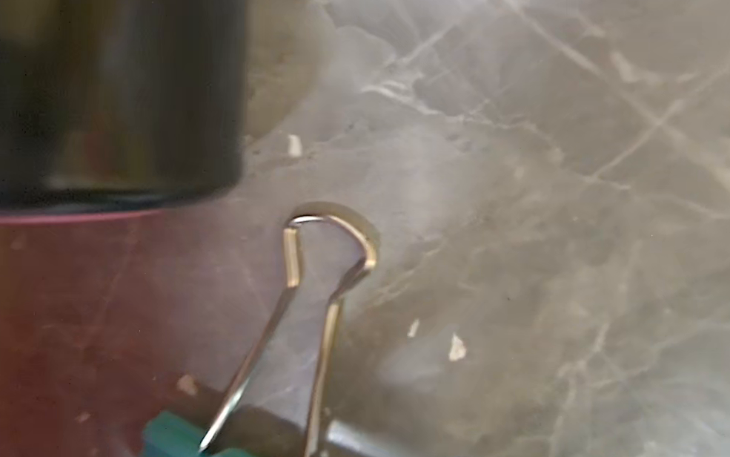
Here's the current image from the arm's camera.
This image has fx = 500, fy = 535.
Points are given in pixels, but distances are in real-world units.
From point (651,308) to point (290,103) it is 81 millimetres.
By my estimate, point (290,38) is 104 millimetres from the camera.
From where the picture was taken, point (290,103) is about 106 millimetres away.
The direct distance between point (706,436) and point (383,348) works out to 63 millimetres.
